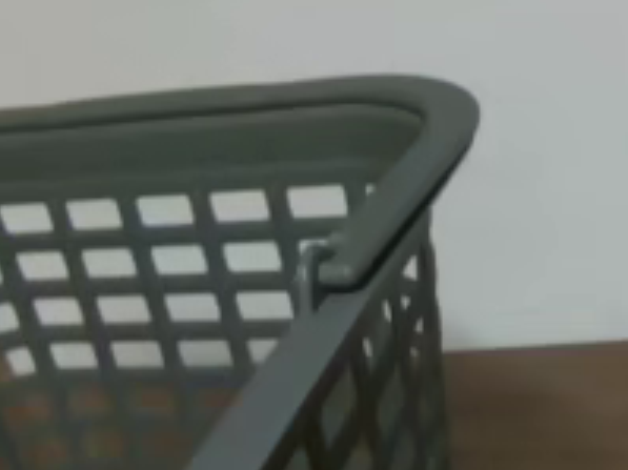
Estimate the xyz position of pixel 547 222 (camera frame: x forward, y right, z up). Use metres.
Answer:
(0.671, 0.156, 0.009)

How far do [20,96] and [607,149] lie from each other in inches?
15.74

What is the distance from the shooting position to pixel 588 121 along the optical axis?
0.637m

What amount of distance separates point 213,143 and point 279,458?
23.4cm

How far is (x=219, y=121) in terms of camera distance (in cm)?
42.4

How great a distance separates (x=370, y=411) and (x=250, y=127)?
15.7 cm

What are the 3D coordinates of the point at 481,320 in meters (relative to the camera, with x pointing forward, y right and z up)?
(0.716, 0.119, -0.060)

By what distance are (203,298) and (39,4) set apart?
323mm

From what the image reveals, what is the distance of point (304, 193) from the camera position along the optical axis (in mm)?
437

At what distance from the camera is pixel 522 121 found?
65.0cm

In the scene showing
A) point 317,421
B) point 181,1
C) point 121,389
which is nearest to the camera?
point 317,421

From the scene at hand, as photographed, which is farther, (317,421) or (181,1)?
(181,1)

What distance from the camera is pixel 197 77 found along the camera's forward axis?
70.9cm

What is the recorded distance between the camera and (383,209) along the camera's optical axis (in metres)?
0.274

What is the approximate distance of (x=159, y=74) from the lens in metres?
0.716

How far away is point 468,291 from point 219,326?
0.936 feet

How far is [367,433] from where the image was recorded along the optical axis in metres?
0.294

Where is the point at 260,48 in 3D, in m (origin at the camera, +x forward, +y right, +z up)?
(0.687, -0.031, 0.118)

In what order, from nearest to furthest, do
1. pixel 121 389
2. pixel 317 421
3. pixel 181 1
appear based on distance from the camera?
pixel 317 421
pixel 121 389
pixel 181 1

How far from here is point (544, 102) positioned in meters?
0.642

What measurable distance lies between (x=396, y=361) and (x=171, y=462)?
0.229 meters

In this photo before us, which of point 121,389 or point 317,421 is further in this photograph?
point 121,389
